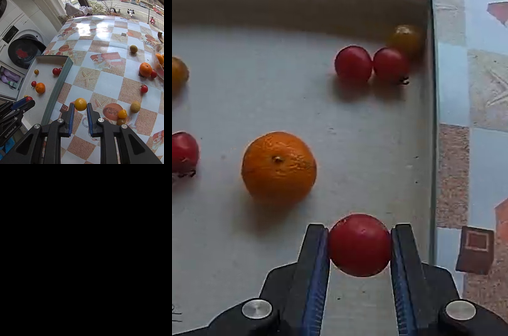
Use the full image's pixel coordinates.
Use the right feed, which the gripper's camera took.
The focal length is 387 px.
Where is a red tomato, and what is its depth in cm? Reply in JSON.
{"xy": [360, 245], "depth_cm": 11.2}
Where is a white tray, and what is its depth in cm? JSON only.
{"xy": [231, 10], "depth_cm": 25.4}
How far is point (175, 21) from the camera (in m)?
0.250
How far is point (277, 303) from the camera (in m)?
0.084
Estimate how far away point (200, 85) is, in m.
0.227
